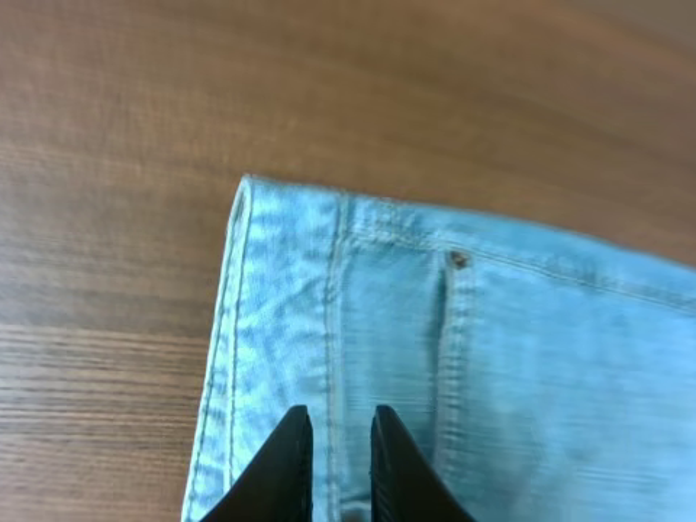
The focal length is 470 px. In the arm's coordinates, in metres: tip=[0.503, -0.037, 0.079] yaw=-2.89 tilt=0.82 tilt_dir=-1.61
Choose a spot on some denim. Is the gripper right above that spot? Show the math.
Denim: pixel (587, 371)
Where the gripper would land: (273, 424)
Offset right in the picture ~ 0.151 m
Offset up in the picture ~ 0.024 m
Picture right, in the arm's axes = (cos(yaw), sin(yaw)) = (cos(-2.89), sin(-2.89)) = (-0.969, -0.249)
Picture up, in the arm's axes = (-sin(yaw), cos(yaw)) = (0.249, -0.969)
Move = offset right * picture right + offset up * picture up = 0.151 * (-0.969, -0.249) + 0.024 * (0.249, -0.969) = (-0.140, -0.061) m
New position = tip + move = (0.503, -0.037) + (-0.140, -0.061) = (0.363, -0.098) m
Distance to move = sqrt((-0.140)**2 + (-0.061)**2) = 0.153 m
Lined up (within 0.02 m)? 0.153 >= 0.02, so no
